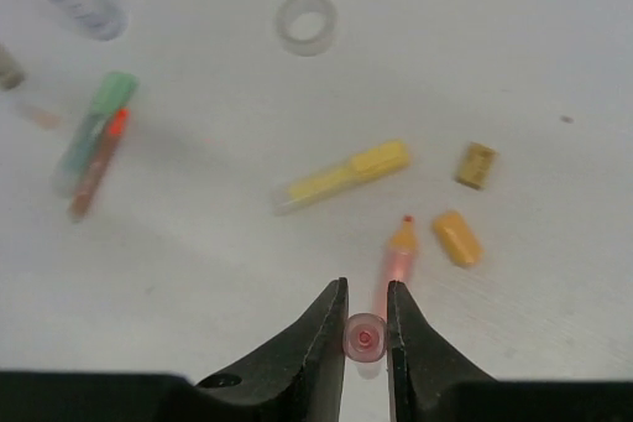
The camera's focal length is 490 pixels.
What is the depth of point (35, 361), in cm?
40.3
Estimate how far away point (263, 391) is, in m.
0.07
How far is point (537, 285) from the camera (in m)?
0.38
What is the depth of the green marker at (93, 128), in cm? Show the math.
Physical span ~ 12.4 cm
Edges: (57, 192), (125, 73)
Apparent span = sqrt((125 - 57)**2 + (192 - 73)**2) = 137 px
Distance from the camera = focal length * physical span / apparent span = 490 * 12.4 / 137 = 44.4 cm
